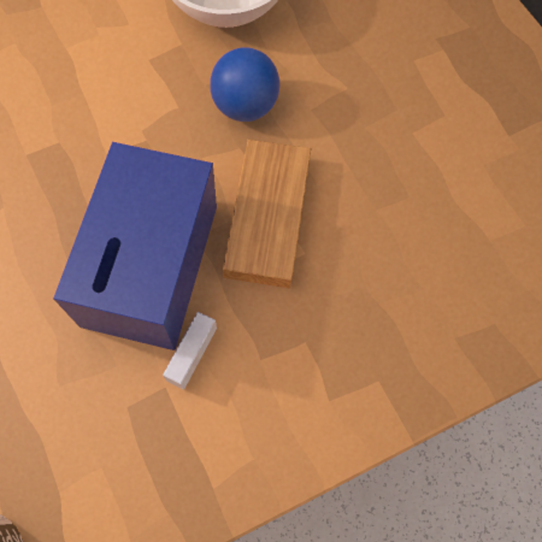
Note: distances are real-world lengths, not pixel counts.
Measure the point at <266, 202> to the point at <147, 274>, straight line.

roughly 12.1 cm

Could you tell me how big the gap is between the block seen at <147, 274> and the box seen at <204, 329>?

roughly 0.5 cm

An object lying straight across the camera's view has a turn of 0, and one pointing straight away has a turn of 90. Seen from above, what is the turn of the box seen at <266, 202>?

roughly 81 deg

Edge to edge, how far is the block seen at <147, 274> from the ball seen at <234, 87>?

roughly 7.0 cm

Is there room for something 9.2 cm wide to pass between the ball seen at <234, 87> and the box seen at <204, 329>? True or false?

true

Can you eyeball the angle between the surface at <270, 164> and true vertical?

roughly 90 deg

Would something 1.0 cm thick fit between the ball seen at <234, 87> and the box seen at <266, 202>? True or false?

true

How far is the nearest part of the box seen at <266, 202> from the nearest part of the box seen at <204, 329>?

roughly 3.8 cm

